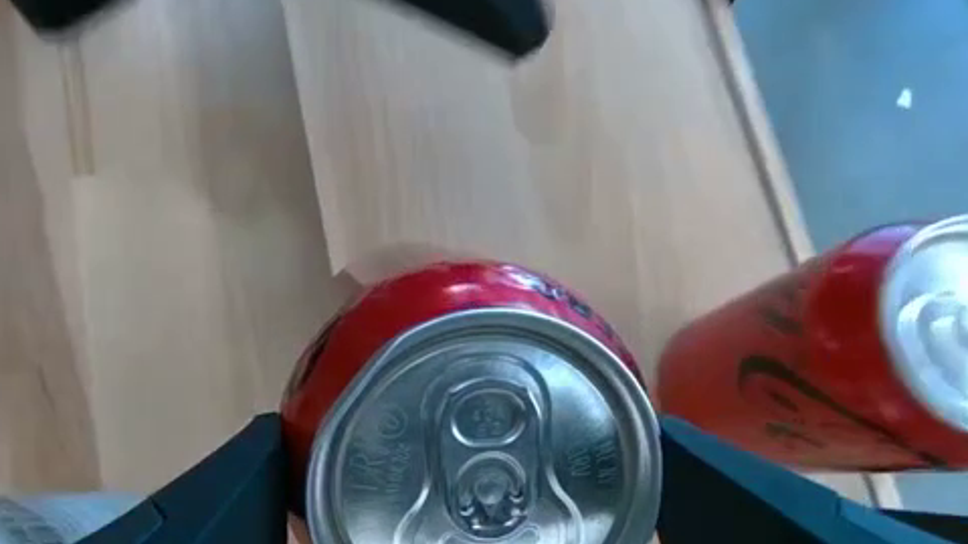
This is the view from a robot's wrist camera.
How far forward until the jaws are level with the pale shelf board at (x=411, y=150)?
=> That'd be 199 mm.
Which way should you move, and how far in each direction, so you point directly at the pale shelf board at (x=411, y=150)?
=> About 16 mm to the left and 29 mm up.
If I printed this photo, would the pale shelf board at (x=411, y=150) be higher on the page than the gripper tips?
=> Yes.
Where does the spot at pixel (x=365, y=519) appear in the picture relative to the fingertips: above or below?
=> In the picture, the spot at pixel (x=365, y=519) is below the fingertips.
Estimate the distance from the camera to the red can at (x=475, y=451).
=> I'd estimate 92 mm.
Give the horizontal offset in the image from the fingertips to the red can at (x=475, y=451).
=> Probably 3 mm to the left.
